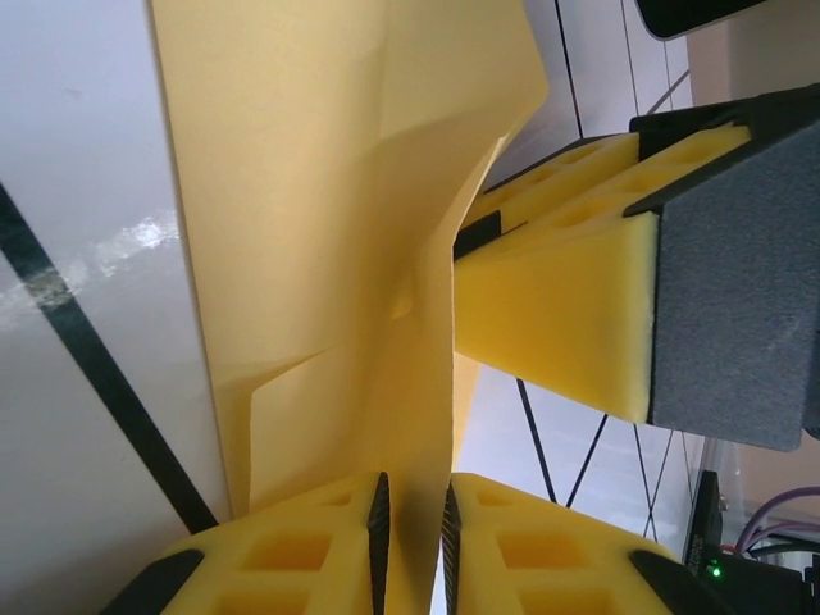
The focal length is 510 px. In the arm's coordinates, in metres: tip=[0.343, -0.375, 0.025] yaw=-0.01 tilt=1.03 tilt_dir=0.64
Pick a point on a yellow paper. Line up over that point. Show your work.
Yellow paper: pixel (340, 128)
Spot straight below the gripper: (415, 495)
Gap right in the image ≈ -0.008 m
Gap up in the image ≈ 0.071 m
Image right, in the arm's axes = (cos(yaw), sin(yaw)) = (cos(-0.01), sin(-0.01)) = (1.000, -0.010)
Image up, in the arm's axes = (-sin(yaw), cos(yaw)) = (0.010, 1.000)
Move = gap right × image right + gap up × image up = -0.008 × (1.000, -0.010) + 0.071 × (0.010, 1.000) = (-0.007, 0.071) m
Target = tip + move = (0.343, -0.375) + (-0.007, 0.071) = (0.336, -0.304) m
Length of the move = √((-0.007)² + 0.071²) = 0.071 m
Lined up to begin with (within 0.02 m)? 0.071 ≥ 0.02, so no
